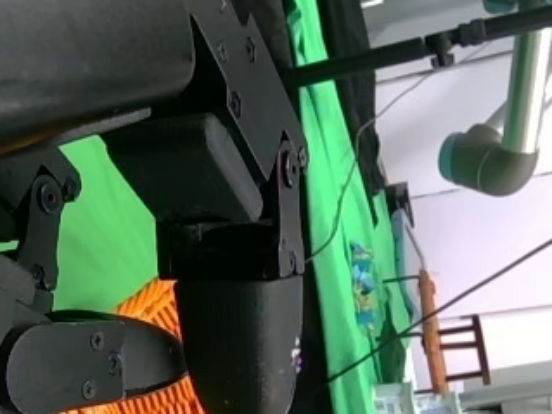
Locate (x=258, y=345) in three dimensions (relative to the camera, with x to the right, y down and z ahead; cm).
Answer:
(-0.4, 2.8, 13.5)

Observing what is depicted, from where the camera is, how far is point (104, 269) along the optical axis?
17.80 inches

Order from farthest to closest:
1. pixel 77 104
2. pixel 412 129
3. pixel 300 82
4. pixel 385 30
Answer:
1. pixel 412 129
2. pixel 385 30
3. pixel 300 82
4. pixel 77 104

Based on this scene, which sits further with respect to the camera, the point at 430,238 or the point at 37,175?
the point at 430,238

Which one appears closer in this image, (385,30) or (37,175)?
(37,175)

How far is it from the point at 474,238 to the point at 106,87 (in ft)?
6.469

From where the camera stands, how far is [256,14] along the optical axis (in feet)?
2.693

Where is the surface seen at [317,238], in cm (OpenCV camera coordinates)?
(5.2, 4.1, 89.5)

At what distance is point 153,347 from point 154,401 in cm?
30.8

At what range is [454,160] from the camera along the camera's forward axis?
1479 millimetres

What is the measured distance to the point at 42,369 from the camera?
10.2 cm

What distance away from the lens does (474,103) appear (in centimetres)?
179.5

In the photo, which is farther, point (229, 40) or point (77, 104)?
point (229, 40)

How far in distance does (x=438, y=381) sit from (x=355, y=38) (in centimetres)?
56.7

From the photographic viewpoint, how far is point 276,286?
0.436ft

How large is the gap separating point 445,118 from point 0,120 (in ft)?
6.000

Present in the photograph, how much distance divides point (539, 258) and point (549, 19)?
1.312 m

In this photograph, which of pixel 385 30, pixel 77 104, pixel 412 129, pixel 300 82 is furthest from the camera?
pixel 412 129

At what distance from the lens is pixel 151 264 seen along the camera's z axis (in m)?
0.524

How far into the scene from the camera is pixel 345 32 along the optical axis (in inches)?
43.93

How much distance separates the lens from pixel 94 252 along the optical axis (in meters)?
0.444

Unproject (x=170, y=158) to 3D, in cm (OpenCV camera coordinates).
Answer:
(-1.8, -0.8, 11.3)

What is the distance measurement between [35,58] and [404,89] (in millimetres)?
1785
